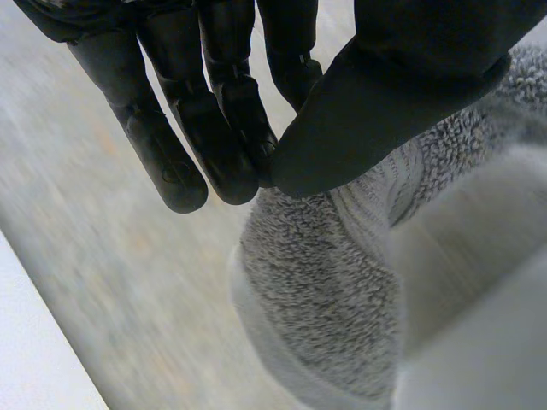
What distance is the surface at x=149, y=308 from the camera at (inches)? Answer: 21.2 in.
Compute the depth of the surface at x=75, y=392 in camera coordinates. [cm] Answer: 47.6 cm.
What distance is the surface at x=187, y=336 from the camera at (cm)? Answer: 53.3 cm.
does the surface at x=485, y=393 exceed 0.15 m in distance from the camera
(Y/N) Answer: Y.
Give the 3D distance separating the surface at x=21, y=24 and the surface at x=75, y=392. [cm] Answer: 64.0 cm.
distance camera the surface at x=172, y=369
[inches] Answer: 20.7 in.
